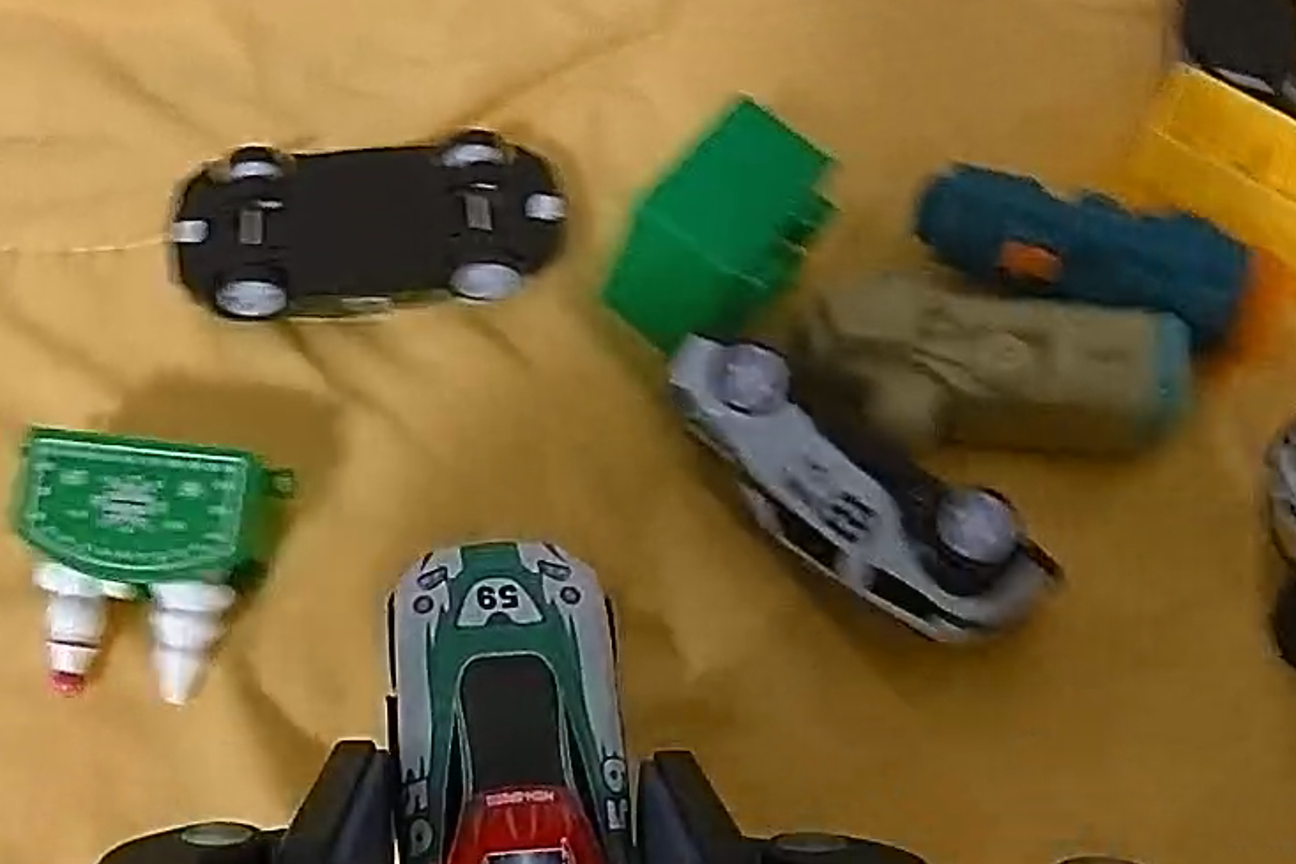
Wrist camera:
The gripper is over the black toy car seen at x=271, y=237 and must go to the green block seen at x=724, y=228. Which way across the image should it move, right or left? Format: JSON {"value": "right"}
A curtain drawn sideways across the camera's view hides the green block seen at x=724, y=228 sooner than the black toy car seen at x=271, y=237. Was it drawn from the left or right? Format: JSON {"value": "right"}
